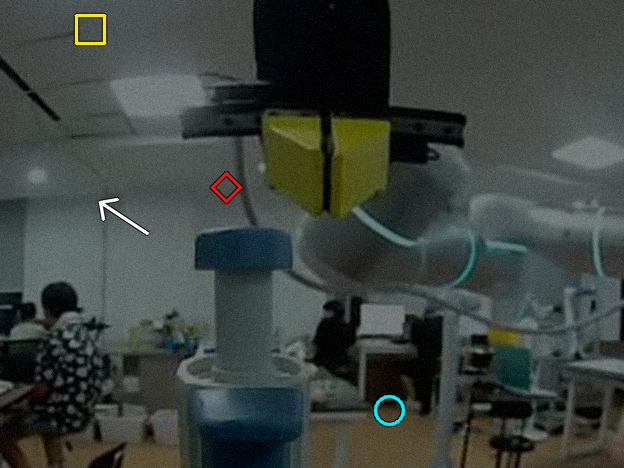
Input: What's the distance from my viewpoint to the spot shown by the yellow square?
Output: 2.11 meters
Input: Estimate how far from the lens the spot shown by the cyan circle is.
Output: 4.88 meters
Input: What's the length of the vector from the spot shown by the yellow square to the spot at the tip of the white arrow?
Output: 3.40 meters
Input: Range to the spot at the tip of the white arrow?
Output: 5.13 meters
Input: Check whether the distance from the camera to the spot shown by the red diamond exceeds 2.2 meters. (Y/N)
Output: Y
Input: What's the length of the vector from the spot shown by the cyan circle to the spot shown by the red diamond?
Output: 3.19 meters
